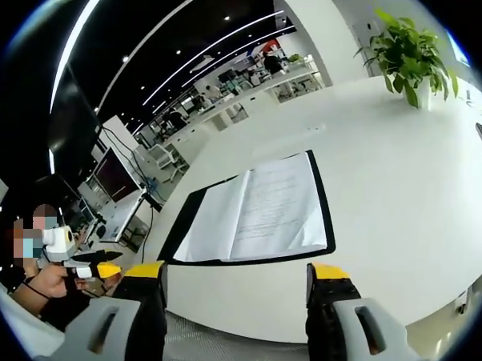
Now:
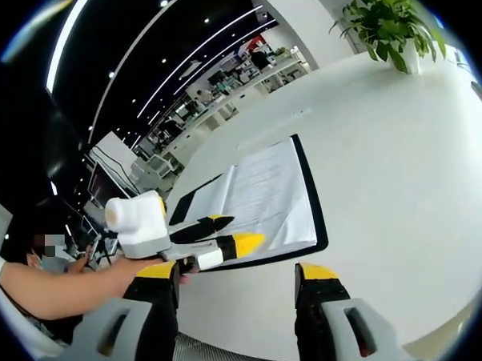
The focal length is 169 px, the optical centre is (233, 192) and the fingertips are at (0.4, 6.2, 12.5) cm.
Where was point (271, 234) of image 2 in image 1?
[290, 237]
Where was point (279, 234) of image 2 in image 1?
[296, 238]
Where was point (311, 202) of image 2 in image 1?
[323, 213]
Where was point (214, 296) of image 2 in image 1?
[228, 287]
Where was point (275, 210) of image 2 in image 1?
[292, 216]
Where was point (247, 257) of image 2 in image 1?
[267, 254]
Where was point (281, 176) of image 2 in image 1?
[297, 187]
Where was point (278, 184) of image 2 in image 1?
[295, 194]
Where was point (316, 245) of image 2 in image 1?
[326, 248]
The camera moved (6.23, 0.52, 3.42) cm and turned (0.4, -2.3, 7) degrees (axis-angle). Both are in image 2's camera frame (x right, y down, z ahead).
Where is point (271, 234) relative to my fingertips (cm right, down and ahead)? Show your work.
Same point in image 1: (290, 237)
Lens distortion: too large to triangulate
Estimated depth: about 23.8 cm
Right of the camera: about 5.6 cm
Down from the camera: about 6.2 cm
From the fingertips = (right, down, depth) - fingertips = (5.6, 6.2, 23.8) - (0.4, 6.2, 12.5) = (5.2, 0.0, 11.3) cm
Would the fingertips close on that exact spot? no
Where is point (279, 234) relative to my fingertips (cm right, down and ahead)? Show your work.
Same point in image 1: (296, 238)
Lens distortion: too large to triangulate
Estimated depth: about 22.8 cm
Right of the camera: about 6.5 cm
Down from the camera: about 6.0 cm
From the fingertips = (right, down, depth) - fingertips = (6.5, 6.0, 22.8) - (0.4, 6.2, 12.5) = (6.1, -0.2, 10.3) cm
Would the fingertips close on that exact spot? no
